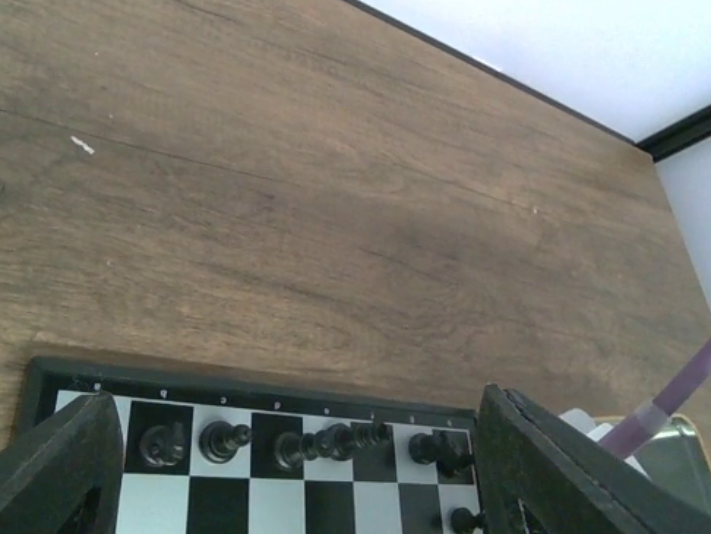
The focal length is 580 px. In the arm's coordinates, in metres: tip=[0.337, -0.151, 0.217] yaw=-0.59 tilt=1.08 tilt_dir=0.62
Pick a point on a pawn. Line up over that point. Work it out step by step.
Pawn: pixel (221, 439)
Spot straight below the gripper: (45, 506)
Gap right in the image ≈ 0.069 m
Gap up in the image ≈ 0.030 m
Image right, in the arm's axes = (cos(yaw), sin(yaw)) = (cos(-0.59), sin(-0.59)) = (0.831, -0.556)
Image up, in the arm's axes = (-sin(yaw), cos(yaw)) = (0.556, 0.831)
Move = gap right · image right + gap up · image up = 0.069 · (0.831, -0.556) + 0.030 · (0.556, 0.831) = (0.074, -0.013) m
New position = tip + move = (0.337, -0.151) + (0.074, -0.013) = (0.411, -0.164) m
Length of the move = √(0.074² + (-0.013)²) = 0.075 m
Lined up before moving (within 0.02 m)? 0.075 ≥ 0.02, so no
